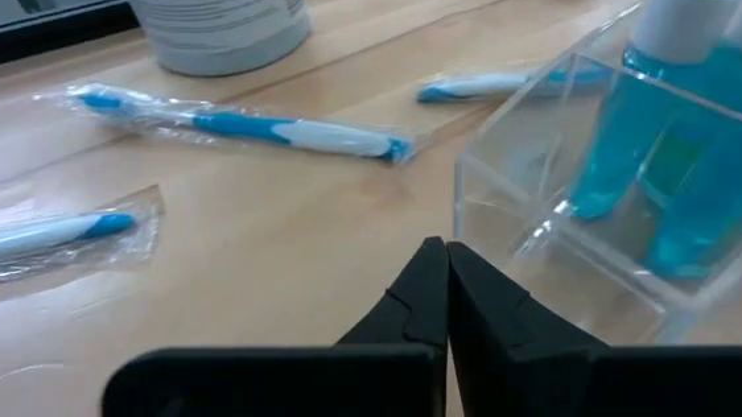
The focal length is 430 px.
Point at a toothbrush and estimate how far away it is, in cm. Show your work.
Location: (300, 133)
Edges: (78, 98), (412, 150)
Size in the image = sqrt((412 - 78)**2 + (150 - 98)**2) = 338 px
True size ~ 18.0 cm
Distance = focal length * true size / size in the image = 430 * 18.0 / 338 = 22.9 cm
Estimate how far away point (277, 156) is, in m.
0.212
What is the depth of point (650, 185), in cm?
15.0
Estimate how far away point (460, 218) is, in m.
0.180
